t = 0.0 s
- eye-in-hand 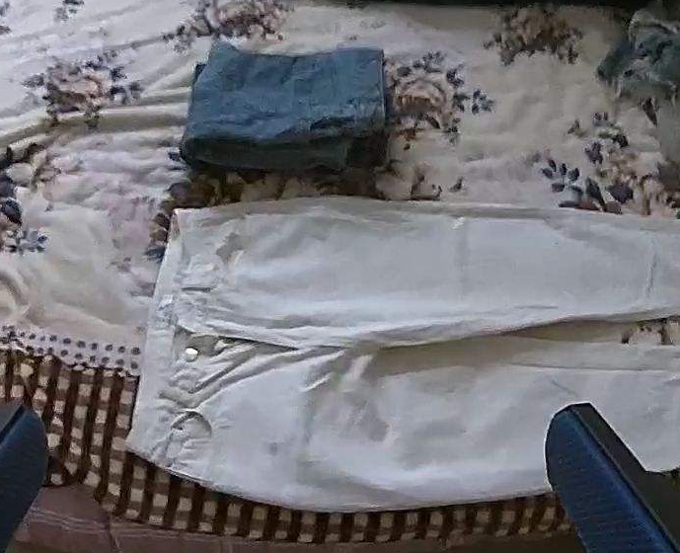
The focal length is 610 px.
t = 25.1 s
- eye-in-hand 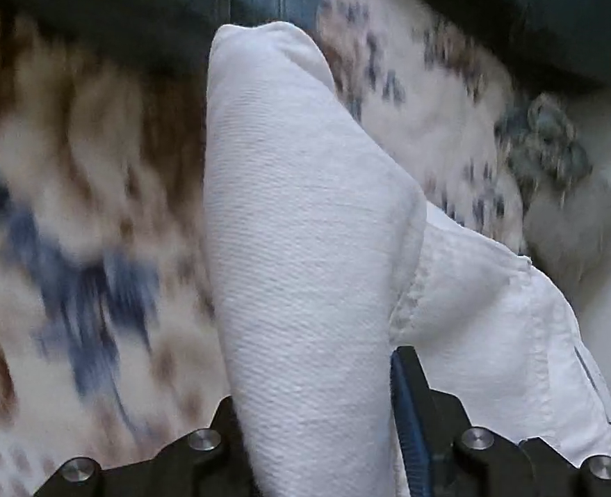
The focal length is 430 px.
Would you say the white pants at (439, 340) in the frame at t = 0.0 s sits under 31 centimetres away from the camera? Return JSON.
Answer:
{"result": false}
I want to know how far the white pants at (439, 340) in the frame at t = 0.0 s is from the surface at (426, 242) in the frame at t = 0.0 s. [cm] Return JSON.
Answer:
{"result_cm": 15}
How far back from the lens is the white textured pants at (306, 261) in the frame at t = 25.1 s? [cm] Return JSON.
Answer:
{"result_cm": 11}
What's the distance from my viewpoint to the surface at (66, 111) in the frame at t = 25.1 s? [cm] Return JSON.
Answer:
{"result_cm": 27}
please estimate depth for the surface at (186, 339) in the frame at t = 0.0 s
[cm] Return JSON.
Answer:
{"result_cm": 76}
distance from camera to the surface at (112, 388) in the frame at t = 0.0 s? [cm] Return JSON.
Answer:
{"result_cm": 72}
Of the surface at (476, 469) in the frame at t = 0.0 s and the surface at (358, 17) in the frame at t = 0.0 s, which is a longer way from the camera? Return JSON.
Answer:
{"result": "surface at (358, 17) in the frame at t = 0.0 s"}
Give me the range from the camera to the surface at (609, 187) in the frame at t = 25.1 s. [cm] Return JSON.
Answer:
{"result_cm": 64}
